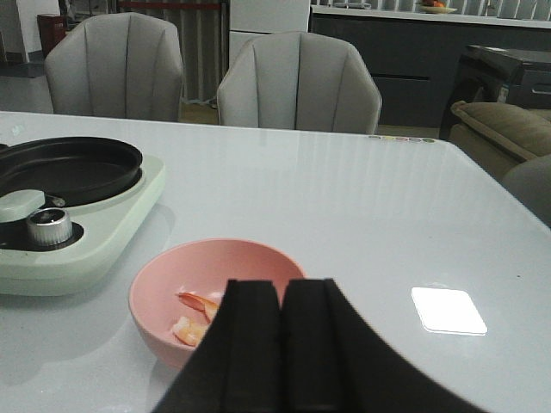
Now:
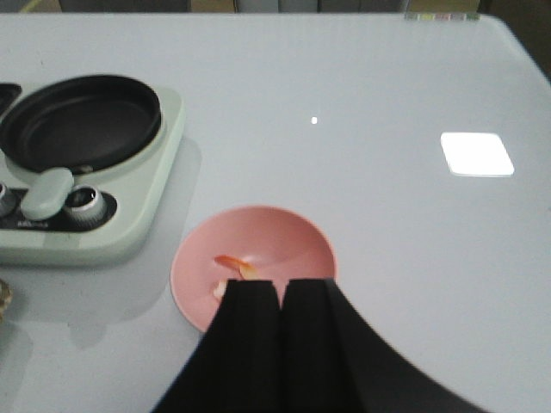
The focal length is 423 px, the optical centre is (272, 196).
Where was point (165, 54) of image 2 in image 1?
[152, 147]
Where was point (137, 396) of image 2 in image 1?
out of view
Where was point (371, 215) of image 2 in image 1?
[346, 274]
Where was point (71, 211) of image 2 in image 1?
[35, 226]
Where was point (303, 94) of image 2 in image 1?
[279, 181]
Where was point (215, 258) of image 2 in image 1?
[178, 295]
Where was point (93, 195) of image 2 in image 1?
[61, 215]
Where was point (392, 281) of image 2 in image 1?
hidden
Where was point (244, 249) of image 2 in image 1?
[213, 288]
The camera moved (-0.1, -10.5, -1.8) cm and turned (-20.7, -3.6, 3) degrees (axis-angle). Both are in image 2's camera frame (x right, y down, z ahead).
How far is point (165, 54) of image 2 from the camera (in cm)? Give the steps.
In image 1: (152, 147)
Lens distortion: small
Without the rotation = (152, 147) rotated by (20.7, 3.6, -3) degrees = (162, -13)
Parallax in y = -13 - 54 = -67 px
Pixels from centre = -13 - 196 = -209 px
Depth = (focal length · move down - pixels from centre · move ahead) / parallax = (423 · (-10.5) - (-209) · (-1.8)) / (-67) = (-4441.5 - 376.2) / (-67) = -4817.7 / (-67) = 71.9 cm
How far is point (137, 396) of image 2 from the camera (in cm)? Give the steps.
In image 1: out of view, so can't triangulate
Estimated depth ≈ 33.6 cm
